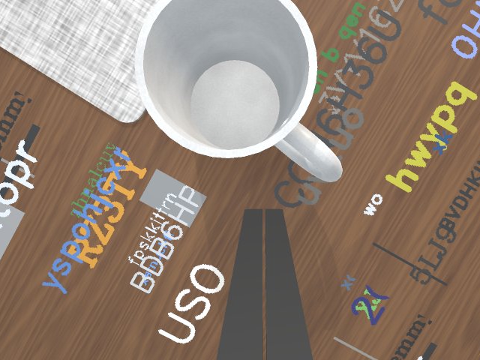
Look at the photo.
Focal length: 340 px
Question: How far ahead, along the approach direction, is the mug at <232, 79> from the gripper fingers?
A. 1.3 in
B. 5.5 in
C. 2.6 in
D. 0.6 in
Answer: B

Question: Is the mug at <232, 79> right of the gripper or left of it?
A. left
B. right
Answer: A

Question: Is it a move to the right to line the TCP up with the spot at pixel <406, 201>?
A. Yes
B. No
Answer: A

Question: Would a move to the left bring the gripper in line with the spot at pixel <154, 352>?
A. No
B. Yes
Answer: B

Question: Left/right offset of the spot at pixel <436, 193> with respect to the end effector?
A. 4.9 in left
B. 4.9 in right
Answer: B

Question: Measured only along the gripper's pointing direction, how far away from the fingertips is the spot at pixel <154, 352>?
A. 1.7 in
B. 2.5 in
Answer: A

